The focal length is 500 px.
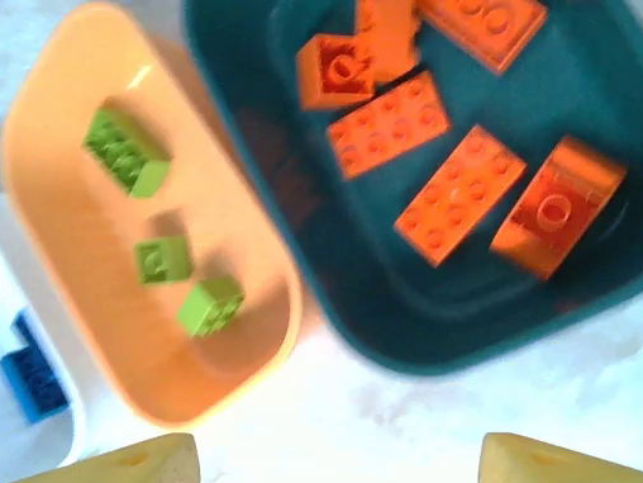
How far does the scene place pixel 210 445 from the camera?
371 millimetres

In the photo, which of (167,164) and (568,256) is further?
(167,164)

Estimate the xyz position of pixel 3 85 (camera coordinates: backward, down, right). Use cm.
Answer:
(-45.0, -13.6, -28.0)

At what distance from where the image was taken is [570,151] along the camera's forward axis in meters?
0.222

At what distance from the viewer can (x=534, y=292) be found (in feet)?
0.792

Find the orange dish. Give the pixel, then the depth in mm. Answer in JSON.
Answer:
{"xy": [70, 251], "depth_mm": 352}

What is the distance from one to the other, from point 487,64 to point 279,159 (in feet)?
0.376

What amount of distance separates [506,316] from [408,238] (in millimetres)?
69

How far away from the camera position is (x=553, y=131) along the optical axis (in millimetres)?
240

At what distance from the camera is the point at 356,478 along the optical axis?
31.3 cm

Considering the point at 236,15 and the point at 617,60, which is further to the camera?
the point at 236,15

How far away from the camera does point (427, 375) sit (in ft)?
0.704

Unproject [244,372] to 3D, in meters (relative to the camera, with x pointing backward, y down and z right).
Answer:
(-0.341, 0.090, -0.053)

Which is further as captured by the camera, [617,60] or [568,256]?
[568,256]

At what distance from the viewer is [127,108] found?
14.27 inches

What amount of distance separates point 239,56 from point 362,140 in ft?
0.277

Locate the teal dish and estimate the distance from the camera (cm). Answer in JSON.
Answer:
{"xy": [639, 99], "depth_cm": 19.1}

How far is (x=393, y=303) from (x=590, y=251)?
0.101 m

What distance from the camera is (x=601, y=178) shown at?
8.48 inches
